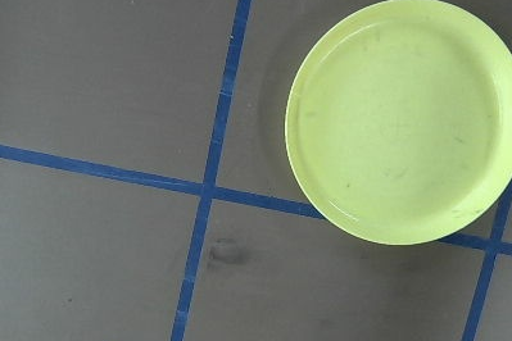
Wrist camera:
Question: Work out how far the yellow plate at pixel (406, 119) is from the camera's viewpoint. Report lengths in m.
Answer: roughly 0.463 m

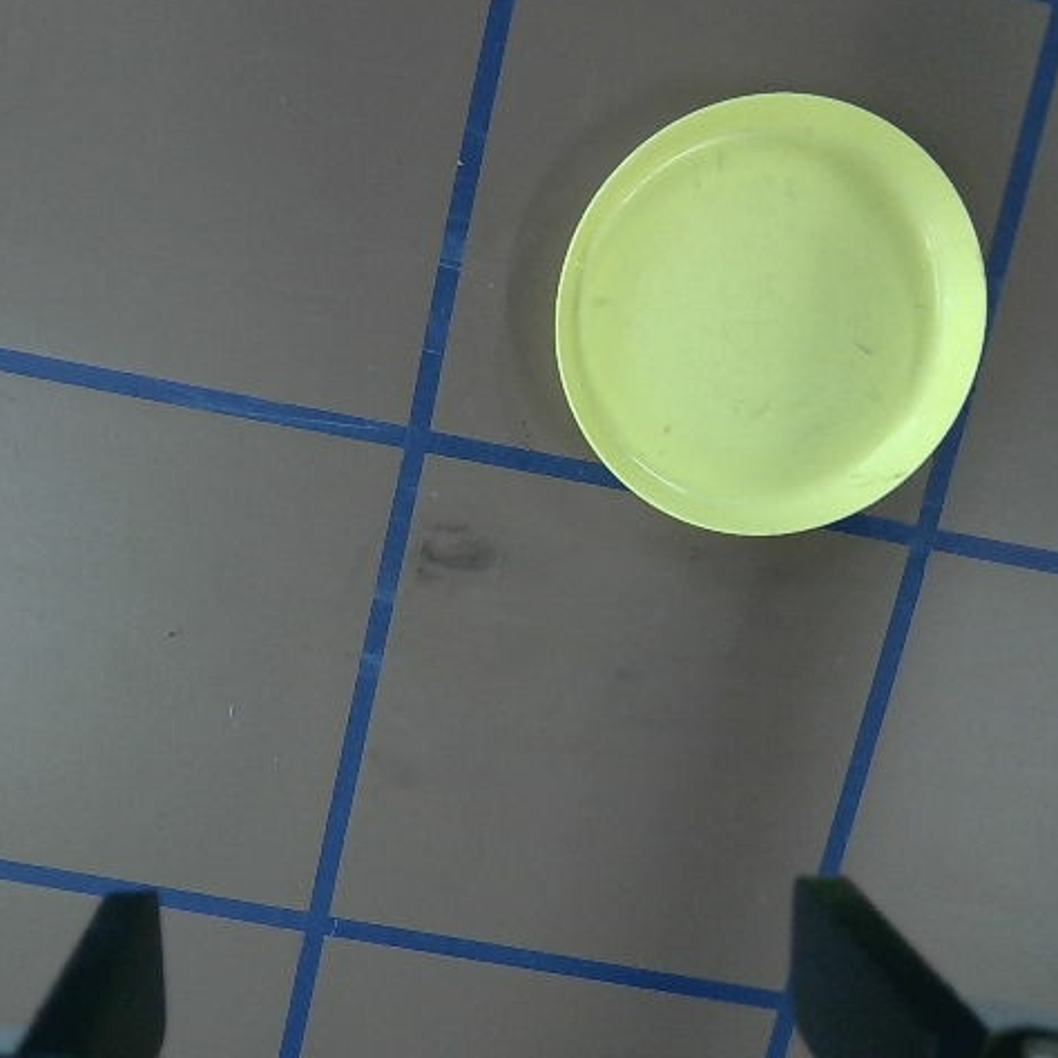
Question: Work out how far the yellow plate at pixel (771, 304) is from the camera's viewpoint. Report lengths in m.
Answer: roughly 0.452 m

